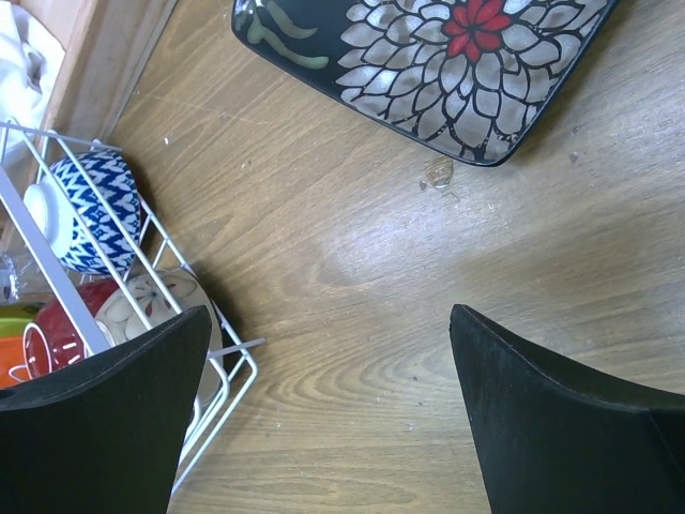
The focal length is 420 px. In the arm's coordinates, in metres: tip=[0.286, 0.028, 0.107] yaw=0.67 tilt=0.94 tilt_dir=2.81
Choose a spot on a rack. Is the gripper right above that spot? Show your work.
Rack: pixel (212, 417)
Spot straight below the gripper: (438, 277)
Error right in the picture ≈ -0.194 m
Error up in the picture ≈ -0.134 m
Picture right, in the arm's axes = (cos(yaw), sin(yaw)) = (cos(0.67), sin(0.67)) = (0.784, 0.621)
Picture up, in the arm's axes = (-sin(yaw), cos(yaw)) = (-0.621, 0.784)
Move = error right × picture right + error up × picture up = -0.194 × (0.784, 0.621) + (-0.134) × (-0.621, 0.784) = (-0.069, -0.226) m
Target = tip + move = (0.286, 0.028) + (-0.069, -0.226) = (0.217, -0.198) m
Length of the move = √((-0.069)² + (-0.226)²) = 0.236 m
Lined up (within 0.02 m)? 0.236 ≥ 0.02, so no
